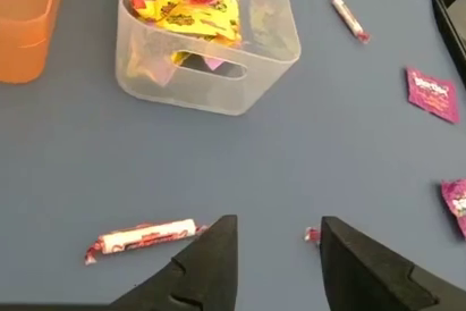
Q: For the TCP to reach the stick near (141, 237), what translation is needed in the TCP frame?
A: Travel 8.1 centimetres left, 7.6 centimetres down and 11.6 centimetres forward.
